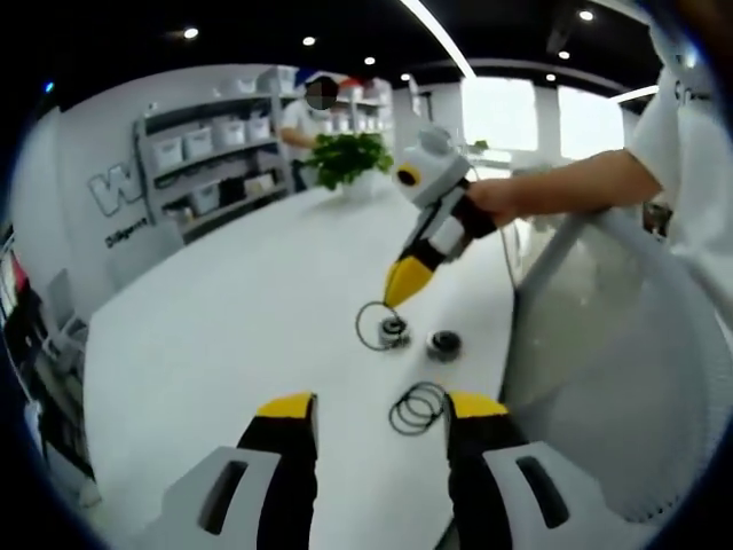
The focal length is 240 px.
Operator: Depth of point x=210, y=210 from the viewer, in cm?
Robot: 186.6 centimeters.
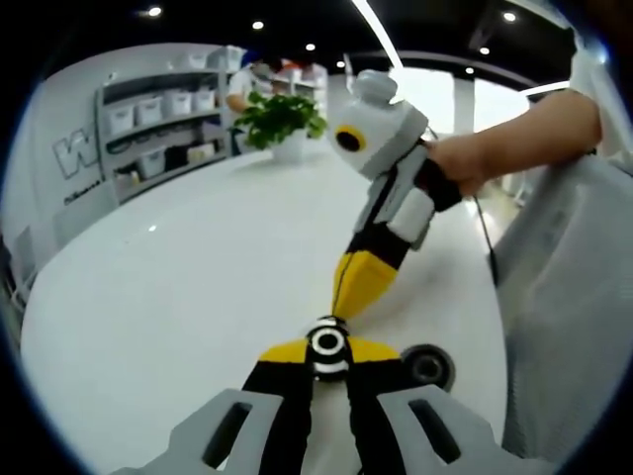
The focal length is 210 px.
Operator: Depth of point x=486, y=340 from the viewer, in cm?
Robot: 12.0 centimeters.
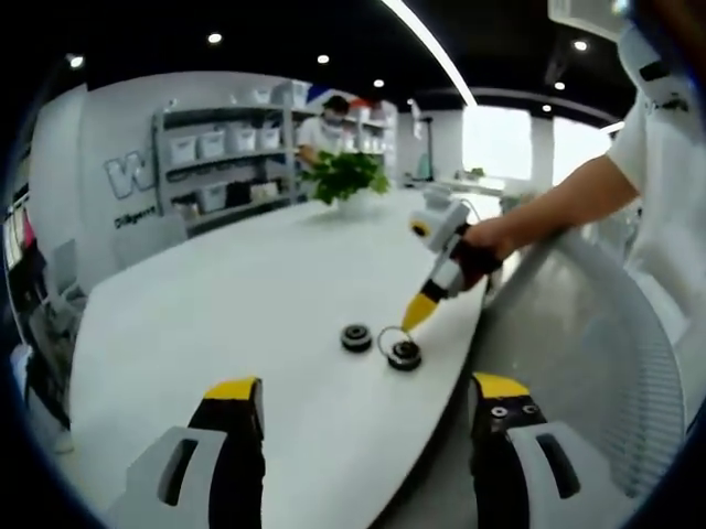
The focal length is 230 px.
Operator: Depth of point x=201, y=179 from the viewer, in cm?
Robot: 199.6 centimeters.
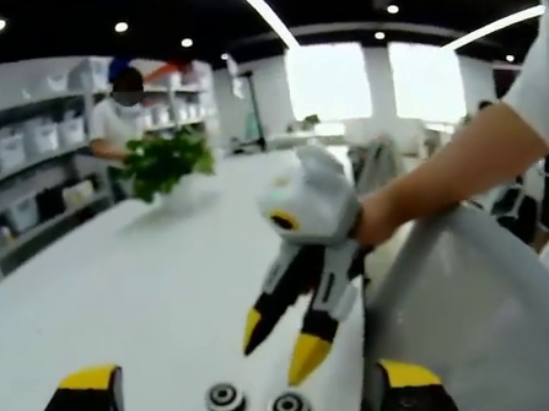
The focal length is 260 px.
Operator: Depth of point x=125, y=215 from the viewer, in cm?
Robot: 100.4 centimeters.
